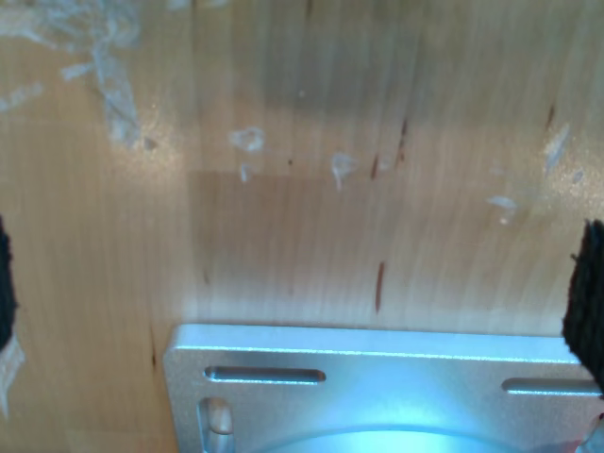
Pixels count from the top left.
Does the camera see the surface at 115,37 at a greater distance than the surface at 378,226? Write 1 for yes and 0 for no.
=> 0
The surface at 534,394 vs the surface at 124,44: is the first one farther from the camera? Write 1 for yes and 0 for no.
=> 1
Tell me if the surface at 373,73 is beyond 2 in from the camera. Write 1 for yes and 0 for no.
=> 1
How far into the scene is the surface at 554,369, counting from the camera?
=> 5.6 in
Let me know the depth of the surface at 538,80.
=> 4.2 in
